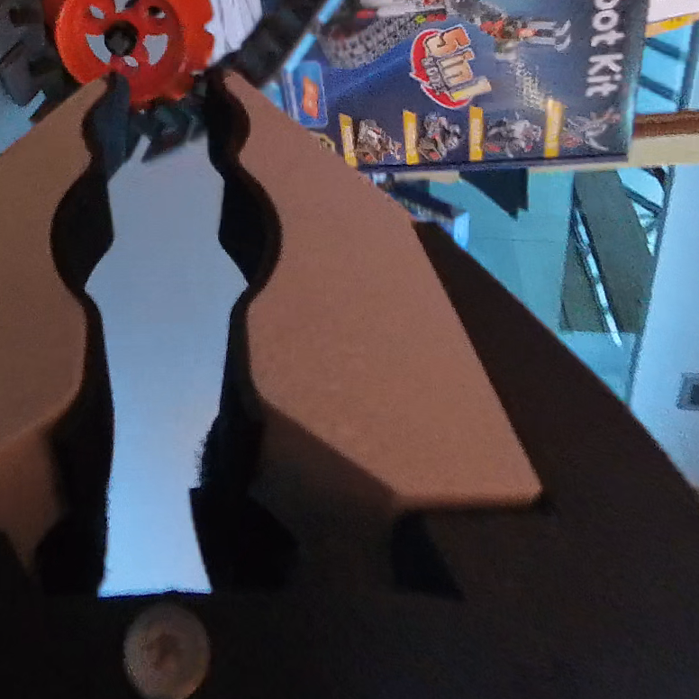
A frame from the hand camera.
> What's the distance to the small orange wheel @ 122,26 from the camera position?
140 mm
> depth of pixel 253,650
58 mm
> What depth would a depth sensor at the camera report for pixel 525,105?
485 mm
